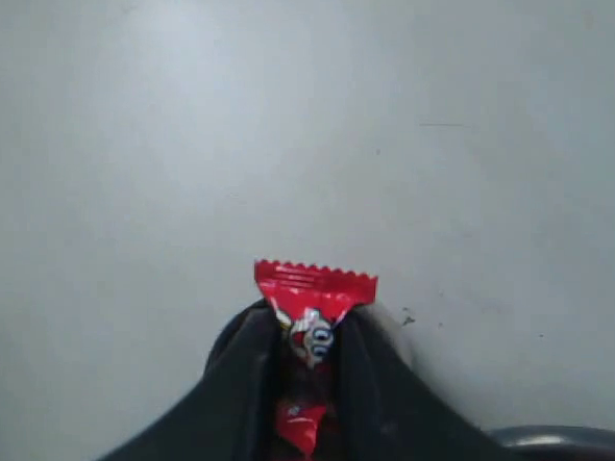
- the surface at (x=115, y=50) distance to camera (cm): 29.9
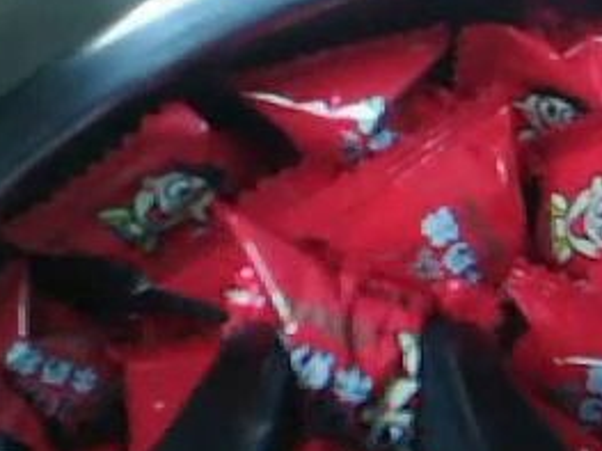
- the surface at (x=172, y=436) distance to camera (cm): 9.4
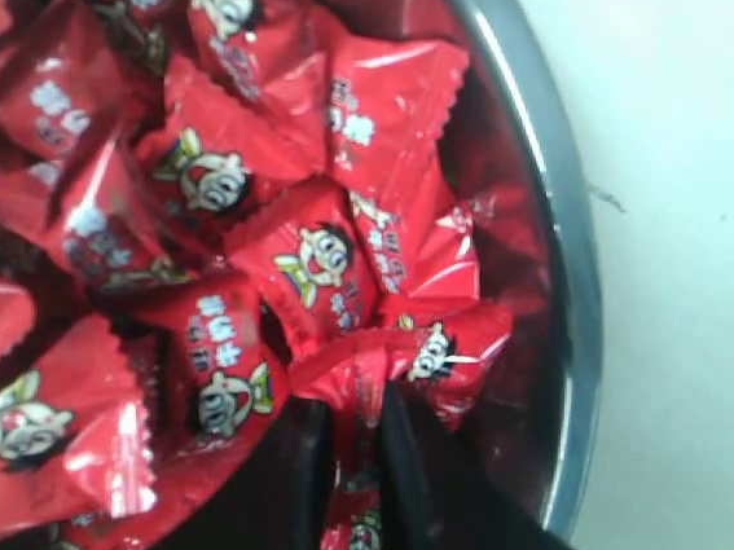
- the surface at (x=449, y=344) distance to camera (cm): 12.1
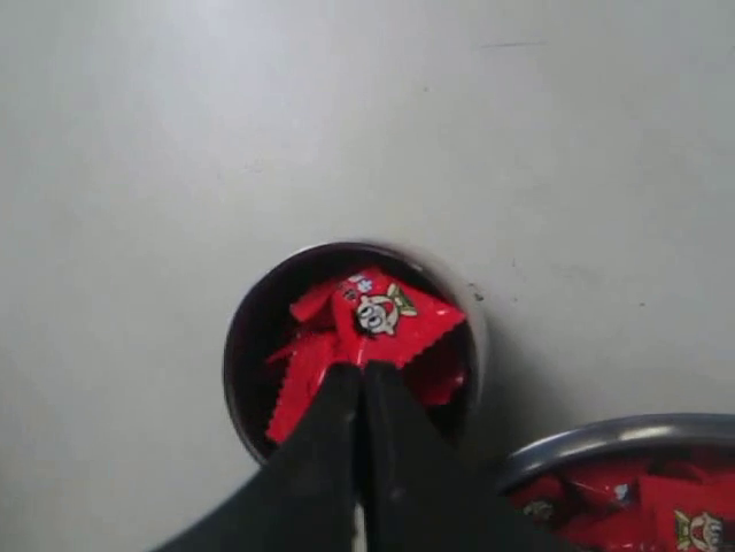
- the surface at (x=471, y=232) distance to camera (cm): 22.1
